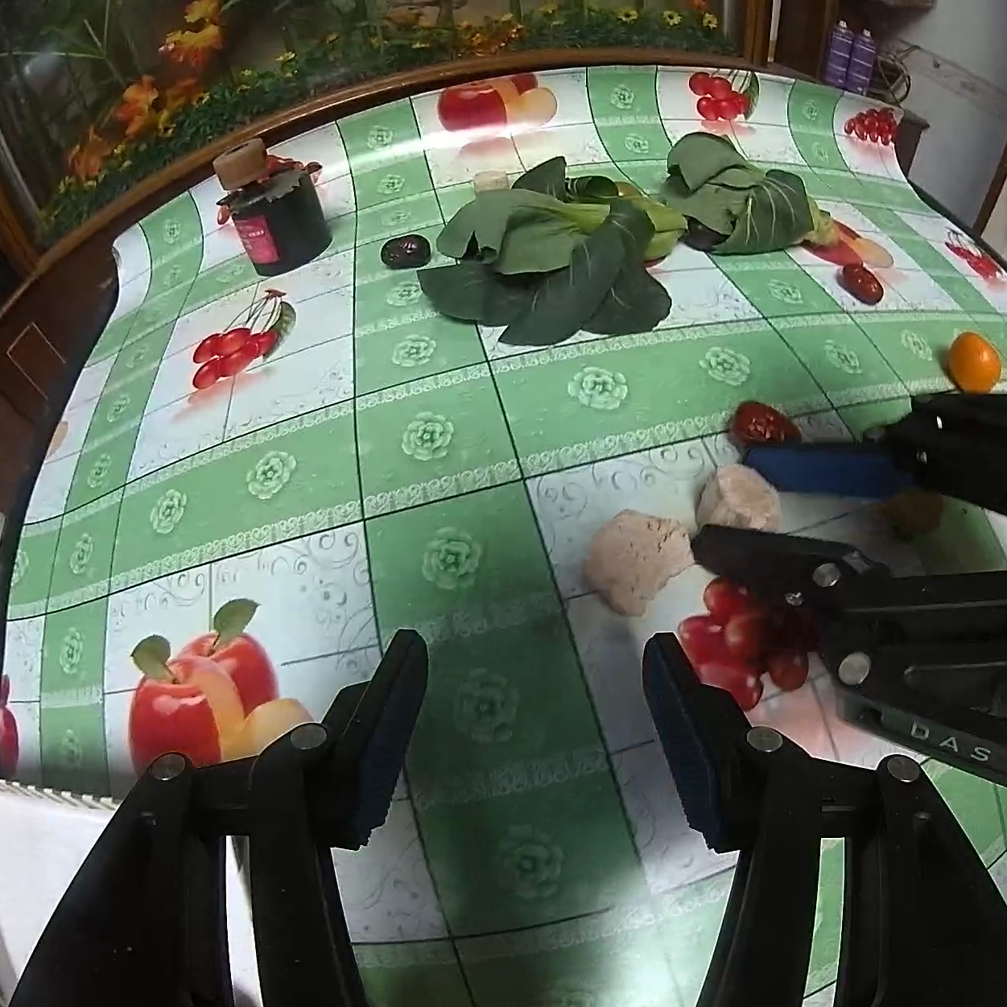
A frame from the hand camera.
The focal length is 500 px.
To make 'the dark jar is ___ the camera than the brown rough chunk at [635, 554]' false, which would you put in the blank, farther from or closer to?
closer to
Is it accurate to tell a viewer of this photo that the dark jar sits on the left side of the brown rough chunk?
yes
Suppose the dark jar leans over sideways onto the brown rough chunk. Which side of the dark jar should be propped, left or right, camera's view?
right
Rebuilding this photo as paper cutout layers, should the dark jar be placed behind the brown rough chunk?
yes
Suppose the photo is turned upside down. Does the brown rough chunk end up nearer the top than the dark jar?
yes
